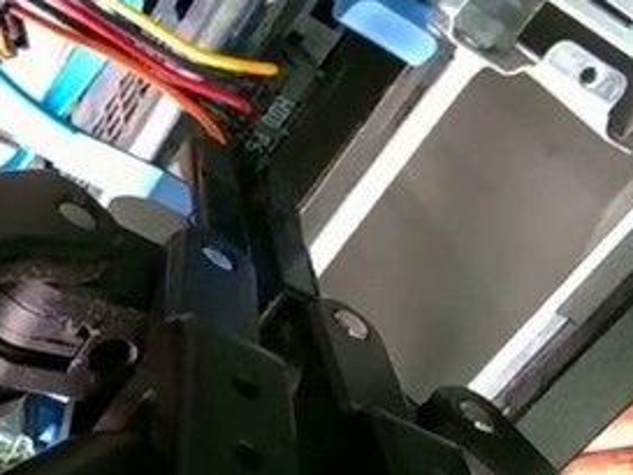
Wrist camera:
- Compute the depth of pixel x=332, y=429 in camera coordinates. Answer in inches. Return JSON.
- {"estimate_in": 4.3}
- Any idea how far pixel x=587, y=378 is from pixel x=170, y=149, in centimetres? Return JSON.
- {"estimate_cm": 9.0}
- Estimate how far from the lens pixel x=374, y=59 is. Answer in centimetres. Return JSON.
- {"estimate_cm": 16.2}
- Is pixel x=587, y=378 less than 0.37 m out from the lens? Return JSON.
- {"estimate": true}
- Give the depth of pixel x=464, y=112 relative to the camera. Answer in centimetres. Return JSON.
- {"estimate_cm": 27.2}
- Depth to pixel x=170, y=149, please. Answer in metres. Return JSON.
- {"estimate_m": 0.169}
